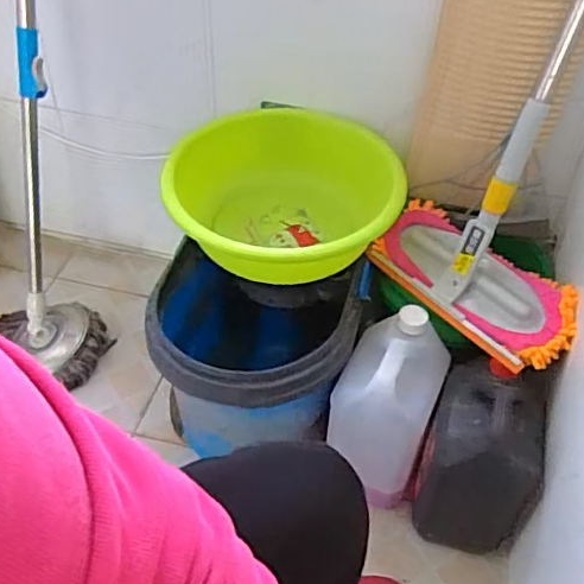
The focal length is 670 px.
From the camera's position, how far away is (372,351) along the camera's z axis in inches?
35.41

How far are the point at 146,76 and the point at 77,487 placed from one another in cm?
103.2

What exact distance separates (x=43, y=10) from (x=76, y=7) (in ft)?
0.185

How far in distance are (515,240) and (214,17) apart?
58.8 centimetres

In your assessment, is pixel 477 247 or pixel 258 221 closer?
pixel 477 247

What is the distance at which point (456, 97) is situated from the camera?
3.327ft

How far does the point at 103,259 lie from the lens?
1.390 meters

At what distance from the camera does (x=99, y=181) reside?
4.300ft

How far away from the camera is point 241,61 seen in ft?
3.649

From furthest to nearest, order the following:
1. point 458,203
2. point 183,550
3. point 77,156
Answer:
point 77,156 > point 458,203 > point 183,550

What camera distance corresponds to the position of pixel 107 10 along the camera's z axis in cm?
110.7

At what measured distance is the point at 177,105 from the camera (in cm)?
119.3

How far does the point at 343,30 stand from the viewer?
1.001m

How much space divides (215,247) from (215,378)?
0.171 metres

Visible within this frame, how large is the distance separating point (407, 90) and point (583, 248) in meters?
0.355

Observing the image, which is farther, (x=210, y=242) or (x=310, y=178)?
(x=310, y=178)

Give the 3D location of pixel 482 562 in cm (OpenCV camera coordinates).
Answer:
(27.2, 38.6, 94.9)

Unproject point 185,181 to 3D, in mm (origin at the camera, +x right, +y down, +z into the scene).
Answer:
(-170, -178, 1082)

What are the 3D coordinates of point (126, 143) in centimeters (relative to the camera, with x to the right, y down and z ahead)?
(-30.4, -27.3, 123.9)

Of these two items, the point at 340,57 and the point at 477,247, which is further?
the point at 340,57

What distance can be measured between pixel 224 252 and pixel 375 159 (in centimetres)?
28.1

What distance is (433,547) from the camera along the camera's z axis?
0.982m

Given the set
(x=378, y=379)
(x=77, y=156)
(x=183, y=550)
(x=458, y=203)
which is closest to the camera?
(x=183, y=550)
